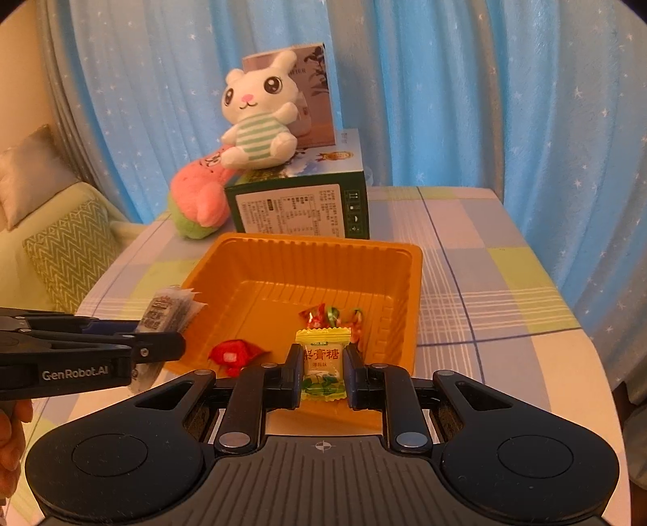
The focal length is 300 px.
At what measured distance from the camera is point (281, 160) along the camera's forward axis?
0.409 metres

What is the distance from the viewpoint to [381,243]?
34.7 centimetres

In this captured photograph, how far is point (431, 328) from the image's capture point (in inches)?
13.11

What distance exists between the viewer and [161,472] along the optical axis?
0.043m

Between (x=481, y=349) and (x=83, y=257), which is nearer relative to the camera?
(x=481, y=349)

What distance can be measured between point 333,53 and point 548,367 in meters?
0.653

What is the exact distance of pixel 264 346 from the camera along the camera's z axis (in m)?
0.345

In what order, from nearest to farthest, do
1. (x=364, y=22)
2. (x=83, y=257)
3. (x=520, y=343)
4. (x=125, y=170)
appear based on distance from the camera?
(x=520, y=343) < (x=364, y=22) < (x=83, y=257) < (x=125, y=170)

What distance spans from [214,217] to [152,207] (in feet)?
3.084

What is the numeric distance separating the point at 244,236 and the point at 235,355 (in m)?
0.169

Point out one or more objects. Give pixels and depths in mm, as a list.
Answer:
- yellow candy [322, 364]: 138 mm

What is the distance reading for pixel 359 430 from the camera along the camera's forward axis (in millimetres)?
257

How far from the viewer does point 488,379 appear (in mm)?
271

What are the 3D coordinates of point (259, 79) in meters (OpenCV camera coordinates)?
(-0.090, -0.284, 0.357)

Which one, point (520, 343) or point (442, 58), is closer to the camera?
point (520, 343)

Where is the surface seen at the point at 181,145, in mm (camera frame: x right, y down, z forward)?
(-474, -451, 867)

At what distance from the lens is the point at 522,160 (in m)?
0.546

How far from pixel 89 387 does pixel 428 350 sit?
30.8cm
